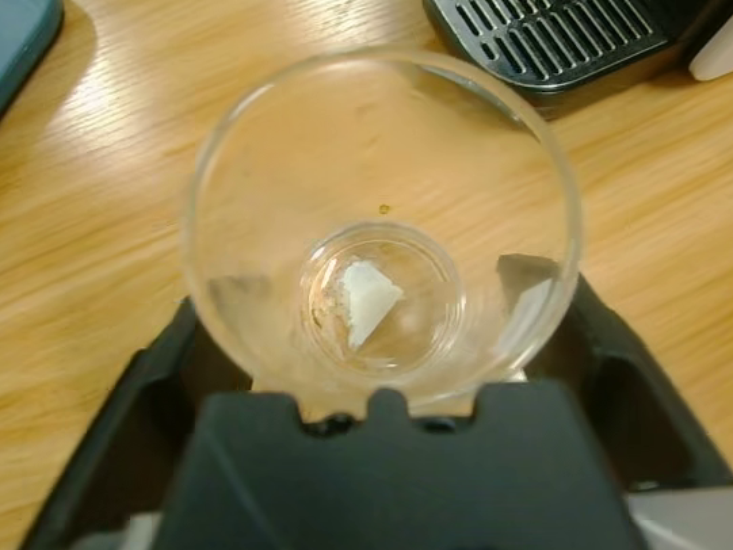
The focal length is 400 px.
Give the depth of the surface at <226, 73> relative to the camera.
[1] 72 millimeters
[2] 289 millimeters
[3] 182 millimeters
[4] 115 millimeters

[3] 182 millimeters

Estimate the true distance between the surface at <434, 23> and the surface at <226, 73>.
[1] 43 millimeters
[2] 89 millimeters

[2] 89 millimeters

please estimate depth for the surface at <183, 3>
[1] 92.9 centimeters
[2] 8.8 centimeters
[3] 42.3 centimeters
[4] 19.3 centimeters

[4] 19.3 centimeters

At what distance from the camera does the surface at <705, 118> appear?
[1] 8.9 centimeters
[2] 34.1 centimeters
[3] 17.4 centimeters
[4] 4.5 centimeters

[3] 17.4 centimeters

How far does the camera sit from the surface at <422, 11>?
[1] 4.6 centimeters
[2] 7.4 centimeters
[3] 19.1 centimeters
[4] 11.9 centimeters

[3] 19.1 centimeters

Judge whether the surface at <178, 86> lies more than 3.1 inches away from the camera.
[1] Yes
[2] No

[1] Yes

